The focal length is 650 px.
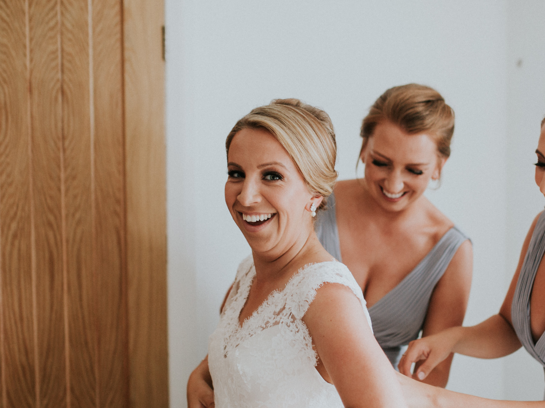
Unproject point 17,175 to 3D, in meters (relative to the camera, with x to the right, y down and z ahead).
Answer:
(-0.71, -0.08, 1.90)

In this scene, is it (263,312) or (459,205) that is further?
(459,205)

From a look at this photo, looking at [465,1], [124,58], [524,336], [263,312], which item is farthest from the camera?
[465,1]

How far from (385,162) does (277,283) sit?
0.62 meters

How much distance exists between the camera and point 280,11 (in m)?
2.21

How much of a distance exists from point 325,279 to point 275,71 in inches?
45.5

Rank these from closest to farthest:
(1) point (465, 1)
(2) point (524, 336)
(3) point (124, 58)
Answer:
(2) point (524, 336)
(3) point (124, 58)
(1) point (465, 1)

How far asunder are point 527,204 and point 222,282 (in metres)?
1.49

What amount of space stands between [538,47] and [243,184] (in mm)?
1971

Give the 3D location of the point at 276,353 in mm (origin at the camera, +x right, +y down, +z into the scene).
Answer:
(9, 296, 1267)

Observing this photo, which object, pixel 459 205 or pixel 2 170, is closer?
pixel 2 170

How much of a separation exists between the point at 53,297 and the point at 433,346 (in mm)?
1103

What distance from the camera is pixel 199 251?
209 cm

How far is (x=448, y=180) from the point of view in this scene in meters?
2.72

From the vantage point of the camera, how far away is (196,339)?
2.09 metres

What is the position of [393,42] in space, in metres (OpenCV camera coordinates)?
(0.47, -0.63, 2.53)

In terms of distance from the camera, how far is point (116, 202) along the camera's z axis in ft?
6.60

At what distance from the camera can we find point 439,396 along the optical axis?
4.07ft

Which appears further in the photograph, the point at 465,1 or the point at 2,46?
the point at 465,1

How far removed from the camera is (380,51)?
2492 millimetres

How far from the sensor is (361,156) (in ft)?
6.36

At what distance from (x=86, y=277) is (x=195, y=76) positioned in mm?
694

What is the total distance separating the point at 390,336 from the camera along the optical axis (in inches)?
74.4
